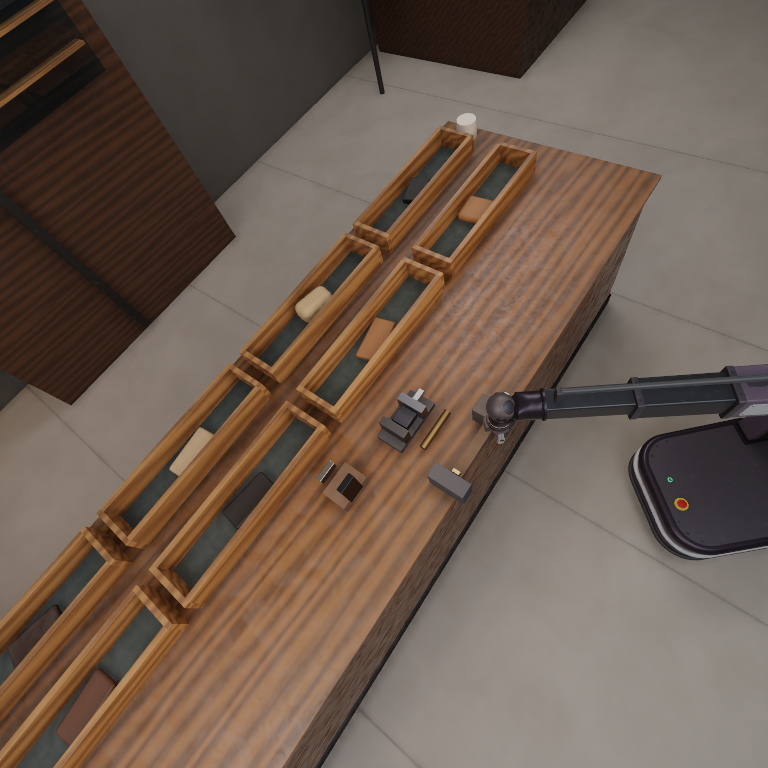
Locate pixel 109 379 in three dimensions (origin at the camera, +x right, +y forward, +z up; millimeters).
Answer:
(-1799, 2962, 29)

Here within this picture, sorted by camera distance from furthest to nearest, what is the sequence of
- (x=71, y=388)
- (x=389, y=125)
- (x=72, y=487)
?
1. (x=389, y=125)
2. (x=71, y=388)
3. (x=72, y=487)

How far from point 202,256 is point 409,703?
115.64 inches

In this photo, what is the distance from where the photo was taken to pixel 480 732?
176.4cm

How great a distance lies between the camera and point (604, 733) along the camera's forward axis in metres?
1.692

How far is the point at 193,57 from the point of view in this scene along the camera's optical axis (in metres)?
2.975

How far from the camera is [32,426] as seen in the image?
2.909 meters

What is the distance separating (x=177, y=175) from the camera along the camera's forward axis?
109.84 inches

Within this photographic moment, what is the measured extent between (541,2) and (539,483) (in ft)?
11.288

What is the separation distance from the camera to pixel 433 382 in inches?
61.89

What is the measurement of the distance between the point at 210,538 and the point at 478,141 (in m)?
2.002

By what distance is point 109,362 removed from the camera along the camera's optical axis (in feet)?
9.840

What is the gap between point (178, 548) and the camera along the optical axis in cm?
141.3

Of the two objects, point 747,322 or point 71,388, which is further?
point 71,388

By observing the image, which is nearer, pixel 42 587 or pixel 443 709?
pixel 42 587

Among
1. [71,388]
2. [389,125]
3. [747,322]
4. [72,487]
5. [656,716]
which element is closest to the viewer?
[656,716]

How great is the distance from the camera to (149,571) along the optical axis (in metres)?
1.464

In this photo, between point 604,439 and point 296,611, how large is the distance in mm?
1618

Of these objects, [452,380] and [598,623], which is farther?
[598,623]

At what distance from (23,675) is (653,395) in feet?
6.220

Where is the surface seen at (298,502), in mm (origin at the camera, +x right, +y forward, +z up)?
(-278, 1471, -386)

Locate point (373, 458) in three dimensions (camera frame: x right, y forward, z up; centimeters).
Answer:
(-3.5, 148.9, -24.5)

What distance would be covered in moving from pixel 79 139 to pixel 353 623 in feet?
8.610
